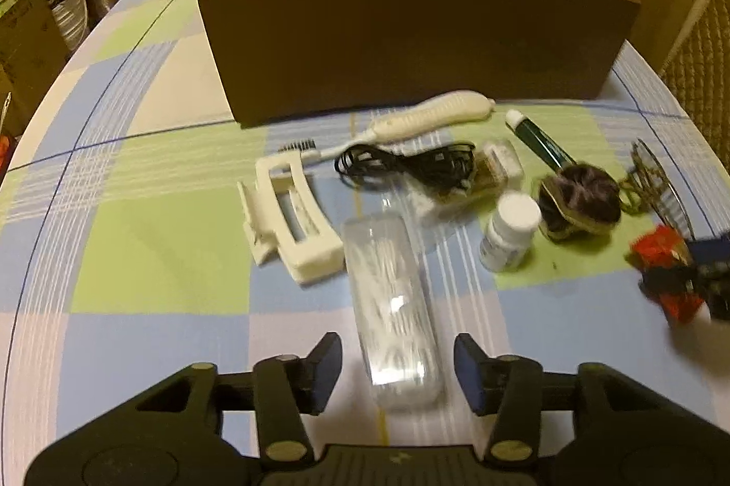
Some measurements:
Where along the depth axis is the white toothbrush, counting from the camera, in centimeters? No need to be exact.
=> 27
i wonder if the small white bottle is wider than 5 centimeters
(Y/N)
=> N
